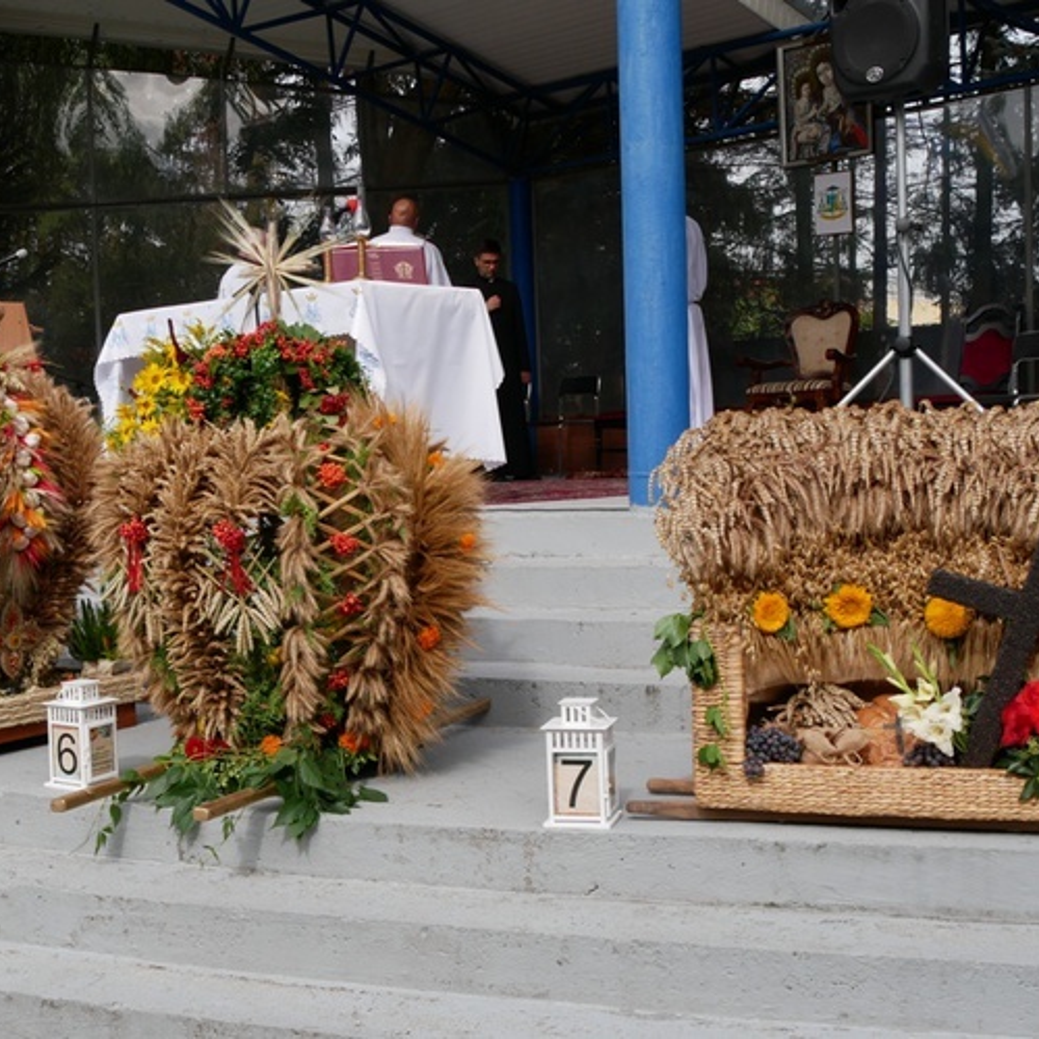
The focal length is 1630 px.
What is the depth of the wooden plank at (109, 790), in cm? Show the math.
Endpoints: (50, 808), (166, 766)
True size ≈ 32.5 cm
Size in the image = sqrt((166 - 50)^2 + (808 - 766)^2) = 123 px
Distance = focal length * true size / size in the image = 1630 * 32.5 / 123 = 430.7 cm
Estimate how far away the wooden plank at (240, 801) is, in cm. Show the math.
Endpoints: (193, 817), (275, 787)
True size ≈ 21.7 cm
Size in the image = sqrt((275 - 193)^2 + (817 - 787)^2) = 87 px
Distance = focal length * true size / size in the image = 1630 * 21.7 / 87 = 406.6 cm
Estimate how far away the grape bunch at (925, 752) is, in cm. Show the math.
Endpoints: (903, 758), (954, 758)
True size ≈ 11.3 cm
Size in the image = 954 - 903 = 51 px
Distance = focal length * true size / size in the image = 1630 * 11.3 / 51 = 361.2 cm
